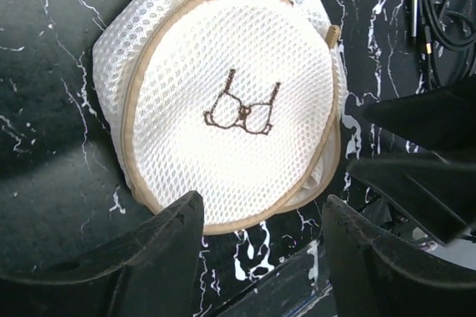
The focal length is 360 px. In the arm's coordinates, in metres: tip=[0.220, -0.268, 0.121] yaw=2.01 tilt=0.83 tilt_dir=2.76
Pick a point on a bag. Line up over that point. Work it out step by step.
Bag: pixel (220, 85)
Where the gripper would land: (174, 148)
Gap right in the image ≈ 0.032 m
Gap up in the image ≈ 0.033 m
Image right, in the arm's axes = (cos(yaw), sin(yaw)) = (cos(2.01), sin(2.01)) = (-0.425, 0.905)
Image up, in the arm's axes = (-sin(yaw), cos(yaw)) = (-0.905, -0.425)
Move = gap right × image right + gap up × image up = 0.032 × (-0.425, 0.905) + 0.033 × (-0.905, -0.425) = (-0.043, 0.015) m
New position = tip + move = (0.220, -0.268) + (-0.043, 0.015) = (0.177, -0.253) m
Length of the move = √((-0.043)² + 0.015²) = 0.046 m
Lined up before the move (within 0.02 m)? 0.046 ≥ 0.02, so no
